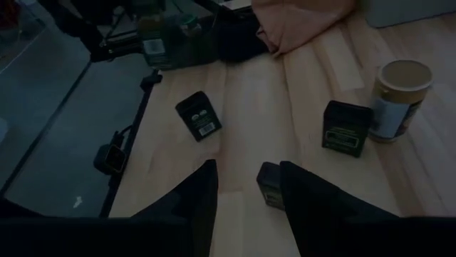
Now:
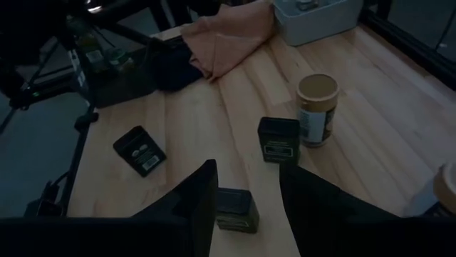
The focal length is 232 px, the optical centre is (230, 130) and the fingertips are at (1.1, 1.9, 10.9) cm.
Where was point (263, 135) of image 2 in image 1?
[329, 120]
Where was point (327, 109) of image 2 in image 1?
[412, 102]
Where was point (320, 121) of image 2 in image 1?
[399, 114]
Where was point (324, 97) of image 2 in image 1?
[412, 87]
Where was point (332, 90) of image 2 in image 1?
[425, 80]
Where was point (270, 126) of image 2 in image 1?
[338, 111]
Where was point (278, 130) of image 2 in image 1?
[347, 117]
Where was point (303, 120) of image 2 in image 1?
[379, 110]
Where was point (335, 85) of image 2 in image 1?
[429, 74]
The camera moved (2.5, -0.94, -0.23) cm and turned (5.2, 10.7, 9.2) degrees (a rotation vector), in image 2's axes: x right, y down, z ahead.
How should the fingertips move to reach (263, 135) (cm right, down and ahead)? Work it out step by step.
In image 1: (329, 120)
Lens distortion: small
With the camera's turn undone = (329, 120) rotated by (-5.2, -10.7, -9.2) degrees = (280, 130)
Disparity in x = 280 − 263 = 17 px
Pixels from centre = 280 − 230 = 50 px
Depth = (focal length × move right − pixels from centre × move ahead) ÷ disparity = (232 × 2.5 − 50 × (-0.23)) ÷ 17 = (580 − (-11.5)) ÷ 17 = 591.5 ÷ 17 = 34.8 cm
Right of the camera ≈ 5.1 cm
Down from the camera ≈ 0.9 cm
Offset = (right, down, depth) − fingertips = (5.1, 0.9, 34.8) − (1.1, 1.9, 10.9) = (4.0, -1.0, 23.9) cm
Would closing now pinch that exact spot? no
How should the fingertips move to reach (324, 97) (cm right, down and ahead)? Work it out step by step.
In image 1: (412, 87)
Lens distortion: small, but the shift is too small to rely on once the turn is undone
Depth by eye ≈ 30.8 cm
Right of the camera = (x − centre x) × depth ÷ focal length = (324 − 230) × 30.8 ÷ 232 = 12.5 cm
Down from the camera = (y − centre y) × depth ÷ focal length = (97 − 130) × 30.8 ÷ 232 = -4.4 cm
Offset = (right, down, depth) − fingertips = (12.5, -4.4, 30.8) − (1.1, 1.9, 10.9) = (11.4, -6.3, 19.9) cm
Would closing now pinch that exact spot? no
